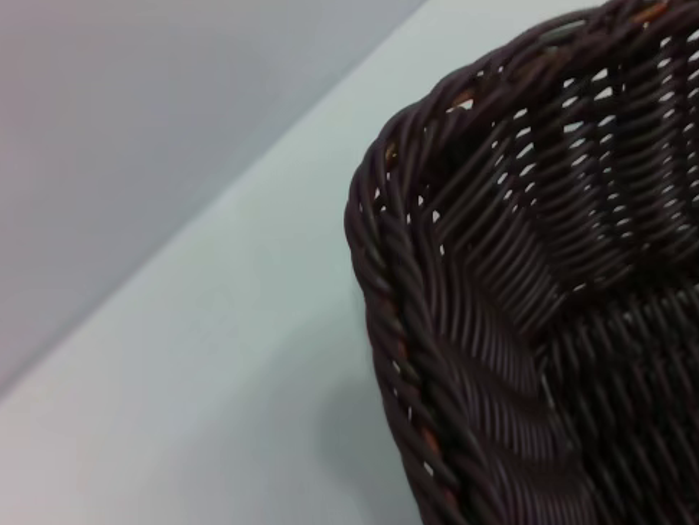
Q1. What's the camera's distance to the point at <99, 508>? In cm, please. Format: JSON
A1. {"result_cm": 40.3}

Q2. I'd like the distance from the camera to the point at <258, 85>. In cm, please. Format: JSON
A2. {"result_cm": 43.8}

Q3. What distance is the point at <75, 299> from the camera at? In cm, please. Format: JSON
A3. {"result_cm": 43.6}

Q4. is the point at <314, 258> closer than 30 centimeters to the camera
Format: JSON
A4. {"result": false}

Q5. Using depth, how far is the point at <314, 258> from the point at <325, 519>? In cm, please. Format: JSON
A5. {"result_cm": 12.8}

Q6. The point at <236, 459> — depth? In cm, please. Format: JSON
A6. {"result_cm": 39.7}

